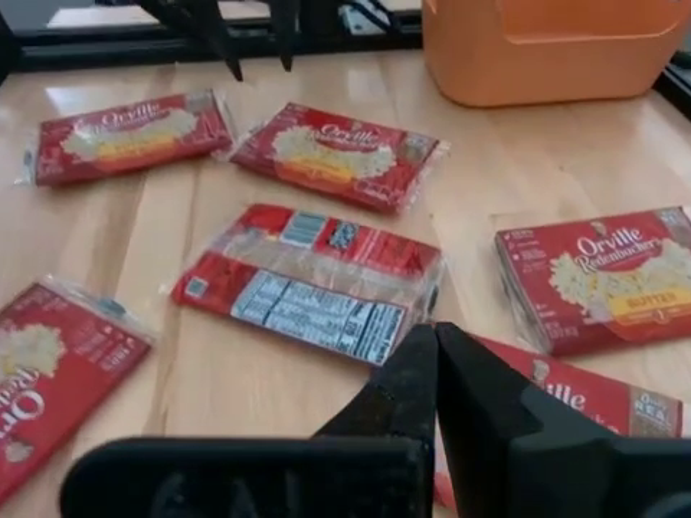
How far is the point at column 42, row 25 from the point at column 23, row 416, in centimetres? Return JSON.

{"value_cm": 54.0}

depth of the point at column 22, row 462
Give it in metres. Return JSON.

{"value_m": 0.246}

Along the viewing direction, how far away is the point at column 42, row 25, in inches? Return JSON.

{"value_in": 23.6}

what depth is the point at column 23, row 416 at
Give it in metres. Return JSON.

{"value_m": 0.260}

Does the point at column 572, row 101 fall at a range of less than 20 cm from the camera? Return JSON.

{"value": false}

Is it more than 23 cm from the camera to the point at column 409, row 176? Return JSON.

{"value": true}

